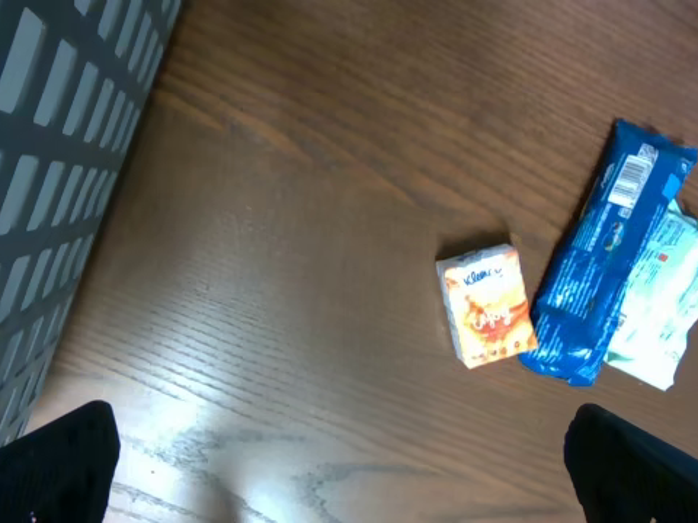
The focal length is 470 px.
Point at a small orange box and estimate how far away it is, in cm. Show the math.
Location: (479, 275)
Endpoints: (475, 252), (498, 357)
Size in pixels = √((498 − 475)² + (357 − 252)²) = 107 px
Real size ≈ 7.3 cm
Depth = focal length × real size / size in pixels = 470 × 7.3 / 107 = 32.1 cm
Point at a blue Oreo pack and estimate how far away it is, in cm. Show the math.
Location: (579, 297)
Endpoints: (548, 374), (660, 135)
Size in pixels = √((660 − 548)² + (374 − 135)²) = 264 px
Real size ≈ 18.4 cm
Depth = focal length × real size / size in pixels = 470 × 18.4 / 264 = 32.8 cm
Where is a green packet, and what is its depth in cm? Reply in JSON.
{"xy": [687, 268], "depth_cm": 32.5}
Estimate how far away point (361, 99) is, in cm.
31.8
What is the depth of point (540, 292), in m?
0.348
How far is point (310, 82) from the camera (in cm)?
31.2
